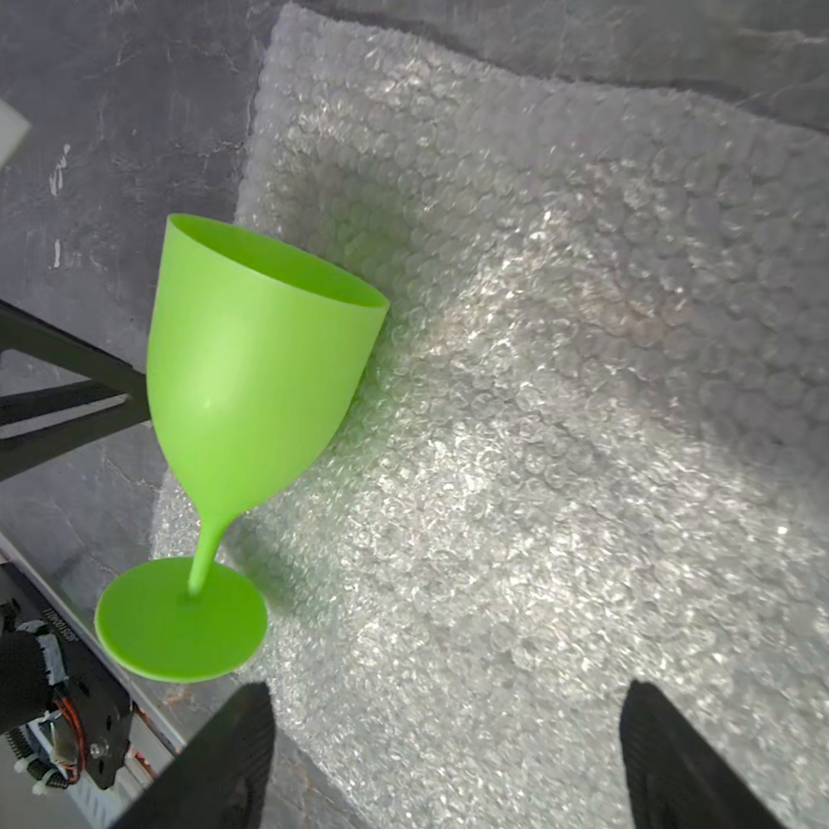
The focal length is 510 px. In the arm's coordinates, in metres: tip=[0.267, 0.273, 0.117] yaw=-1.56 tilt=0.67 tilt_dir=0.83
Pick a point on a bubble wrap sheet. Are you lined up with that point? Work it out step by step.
Bubble wrap sheet: pixel (751, 445)
Going straight down, the gripper lands at: (591, 568)
Gap right in the picture: about 0.049 m
Gap up in the picture: about 0.043 m
Picture right, in the arm's axes = (cos(yaw), sin(yaw)) = (cos(-1.56), sin(-1.56)) = (0.011, -1.000)
Picture up, in the arm's axes = (-sin(yaw), cos(yaw)) = (1.000, 0.011)
Move = gap right * picture right + gap up * picture up = 0.049 * (0.011, -1.000) + 0.043 * (1.000, 0.011) = (0.044, -0.049) m
Goal = tip + move = (0.267, 0.273) + (0.044, -0.049) = (0.311, 0.224) m
Length of the move = sqrt(0.044^2 + (-0.049)^2) = 0.066 m
Lined up (within 0.02 m)? 0.066 >= 0.02, so no
